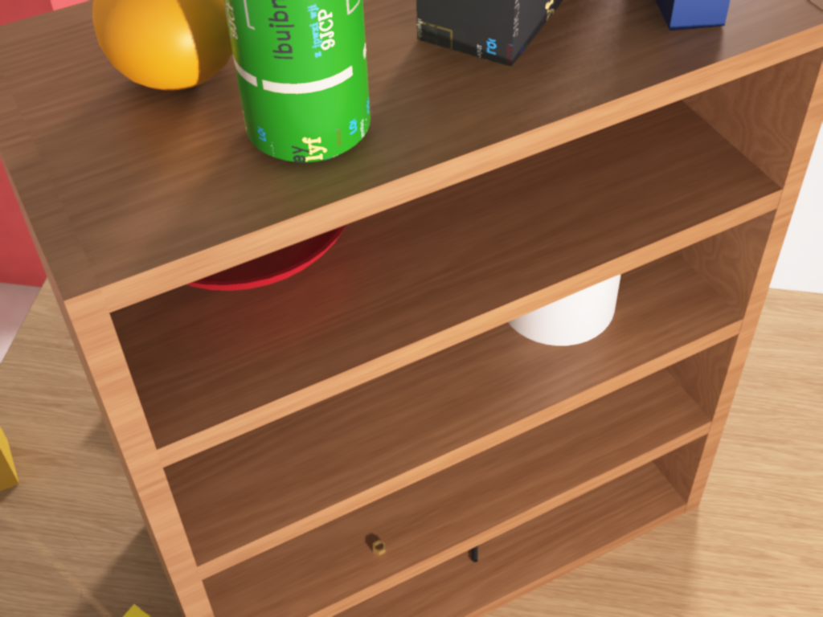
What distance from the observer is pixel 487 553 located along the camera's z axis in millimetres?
1014

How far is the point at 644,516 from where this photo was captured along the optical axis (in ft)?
3.396

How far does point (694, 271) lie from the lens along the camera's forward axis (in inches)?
34.62

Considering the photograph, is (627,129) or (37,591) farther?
(37,591)

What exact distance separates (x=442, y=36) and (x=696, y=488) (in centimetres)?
57.1

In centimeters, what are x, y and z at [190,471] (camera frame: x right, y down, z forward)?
(-15.3, 11.3, 76.4)

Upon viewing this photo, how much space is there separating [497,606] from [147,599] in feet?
1.052

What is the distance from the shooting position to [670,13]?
2.082ft

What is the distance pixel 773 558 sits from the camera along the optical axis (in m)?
1.022

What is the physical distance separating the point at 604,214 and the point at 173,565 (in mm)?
362

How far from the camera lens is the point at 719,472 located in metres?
1.087

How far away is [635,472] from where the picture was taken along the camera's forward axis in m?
1.068

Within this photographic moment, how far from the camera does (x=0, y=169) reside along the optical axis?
2.169 metres

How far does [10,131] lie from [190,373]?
16.9cm

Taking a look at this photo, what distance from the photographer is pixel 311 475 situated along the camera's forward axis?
75.9 centimetres

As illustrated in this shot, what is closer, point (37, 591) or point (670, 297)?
point (670, 297)

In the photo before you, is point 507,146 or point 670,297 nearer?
point 507,146

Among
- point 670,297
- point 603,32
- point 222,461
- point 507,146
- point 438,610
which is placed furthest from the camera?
point 438,610

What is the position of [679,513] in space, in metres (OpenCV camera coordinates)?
(0.257, 0.197, 1.052)

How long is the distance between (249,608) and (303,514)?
5.67 inches

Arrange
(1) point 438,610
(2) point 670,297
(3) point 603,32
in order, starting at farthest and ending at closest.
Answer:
1. (1) point 438,610
2. (2) point 670,297
3. (3) point 603,32

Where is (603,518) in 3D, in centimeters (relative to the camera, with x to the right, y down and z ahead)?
(18.1, 19.8, 103.5)

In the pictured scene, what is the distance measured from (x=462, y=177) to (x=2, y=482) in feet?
2.304
